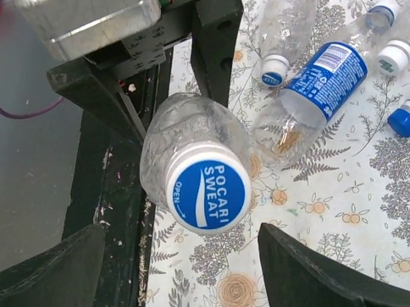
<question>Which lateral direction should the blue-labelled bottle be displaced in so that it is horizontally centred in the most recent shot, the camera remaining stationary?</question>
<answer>left</answer>
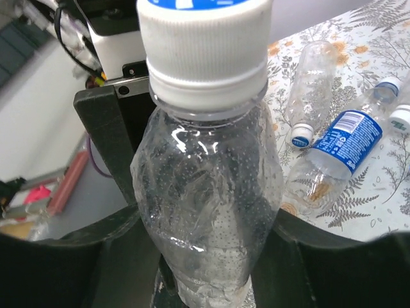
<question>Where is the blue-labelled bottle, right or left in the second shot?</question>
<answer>right</answer>
